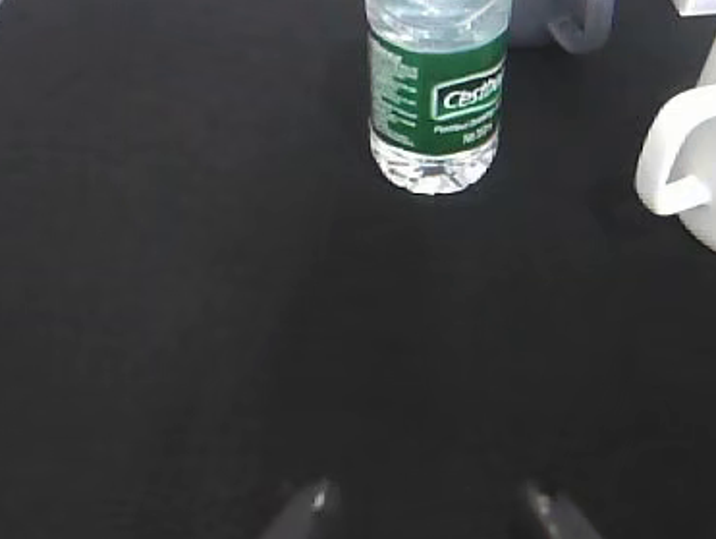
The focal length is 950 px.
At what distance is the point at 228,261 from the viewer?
0.40 meters

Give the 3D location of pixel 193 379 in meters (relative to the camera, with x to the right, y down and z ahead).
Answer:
(-0.061, 0.041, 0.354)

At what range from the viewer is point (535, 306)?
376 millimetres

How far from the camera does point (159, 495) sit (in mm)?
320

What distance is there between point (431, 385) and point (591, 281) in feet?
0.28

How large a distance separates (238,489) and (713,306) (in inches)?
7.84

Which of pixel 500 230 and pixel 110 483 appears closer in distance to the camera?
pixel 110 483

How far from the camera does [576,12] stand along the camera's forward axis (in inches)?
18.35

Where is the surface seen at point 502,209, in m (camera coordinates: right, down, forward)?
(0.064, -0.026, 0.416)

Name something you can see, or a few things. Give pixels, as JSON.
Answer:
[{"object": "water bottle", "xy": [439, 31]}]

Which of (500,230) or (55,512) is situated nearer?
(55,512)

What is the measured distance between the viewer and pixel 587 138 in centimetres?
45.1

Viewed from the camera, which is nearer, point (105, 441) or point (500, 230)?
point (105, 441)

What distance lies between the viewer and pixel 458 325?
37.0cm

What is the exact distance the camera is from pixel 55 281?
391 millimetres

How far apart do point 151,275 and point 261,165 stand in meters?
0.08

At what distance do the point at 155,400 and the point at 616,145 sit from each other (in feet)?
0.80

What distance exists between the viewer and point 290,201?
42.3cm
